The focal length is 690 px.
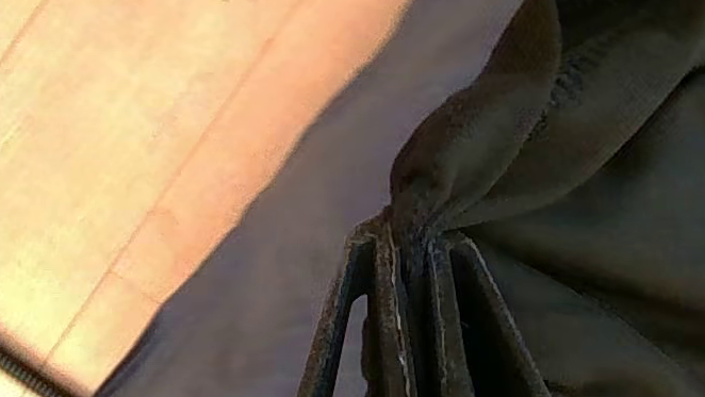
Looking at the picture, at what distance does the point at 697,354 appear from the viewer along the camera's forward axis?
174 millimetres

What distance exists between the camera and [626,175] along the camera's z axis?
17.0 centimetres

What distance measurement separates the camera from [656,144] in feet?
0.563

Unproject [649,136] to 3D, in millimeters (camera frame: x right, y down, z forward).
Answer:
(73, -15, 172)

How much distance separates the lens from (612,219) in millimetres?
168

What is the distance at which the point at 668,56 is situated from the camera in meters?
0.169

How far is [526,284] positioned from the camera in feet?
0.560

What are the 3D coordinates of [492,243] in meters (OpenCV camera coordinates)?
(0.034, 0.011, 0.168)

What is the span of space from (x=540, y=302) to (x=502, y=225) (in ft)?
0.074

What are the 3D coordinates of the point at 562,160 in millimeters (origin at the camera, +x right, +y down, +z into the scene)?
(49, -9, 163)

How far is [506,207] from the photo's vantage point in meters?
0.161

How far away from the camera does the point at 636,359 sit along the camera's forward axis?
166 mm

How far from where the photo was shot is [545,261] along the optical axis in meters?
0.170
